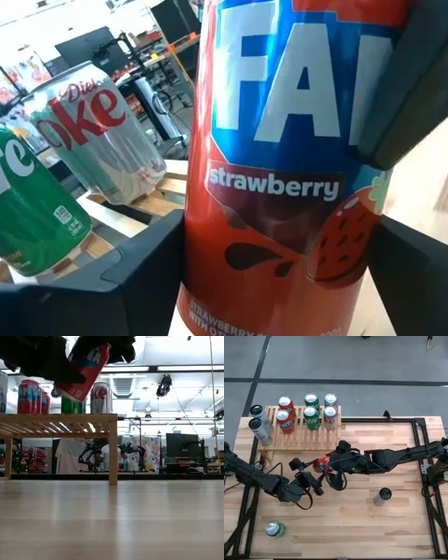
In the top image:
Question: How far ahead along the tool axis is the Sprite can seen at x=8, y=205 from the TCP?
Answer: 0.088 m

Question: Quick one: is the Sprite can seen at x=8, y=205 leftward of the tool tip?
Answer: yep

